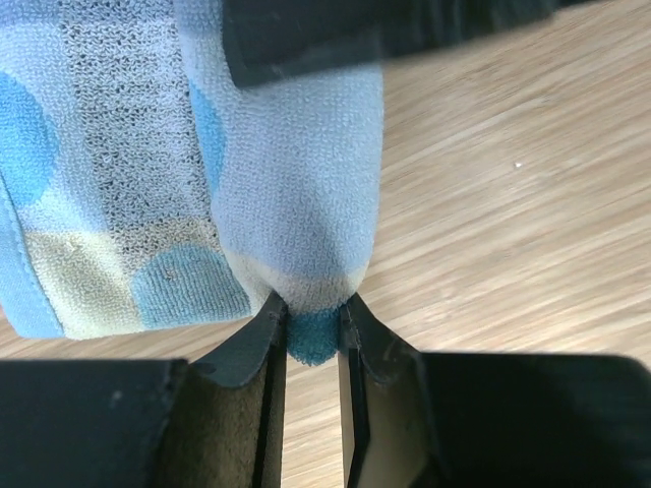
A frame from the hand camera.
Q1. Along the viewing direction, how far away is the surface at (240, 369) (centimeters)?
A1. 7.3 centimeters

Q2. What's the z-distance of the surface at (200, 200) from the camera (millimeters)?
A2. 133 millimeters

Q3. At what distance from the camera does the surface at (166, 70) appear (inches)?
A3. 4.6 inches

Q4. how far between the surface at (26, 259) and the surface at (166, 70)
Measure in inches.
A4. 3.2 inches

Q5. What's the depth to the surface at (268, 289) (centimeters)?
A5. 13.1 centimeters

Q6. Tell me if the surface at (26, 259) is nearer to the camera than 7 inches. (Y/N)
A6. Y

